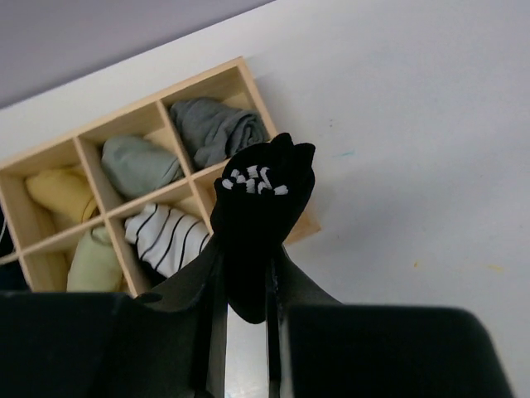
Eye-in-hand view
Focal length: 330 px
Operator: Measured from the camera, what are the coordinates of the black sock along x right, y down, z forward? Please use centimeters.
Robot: (-0.1, 0.5, 10.2)
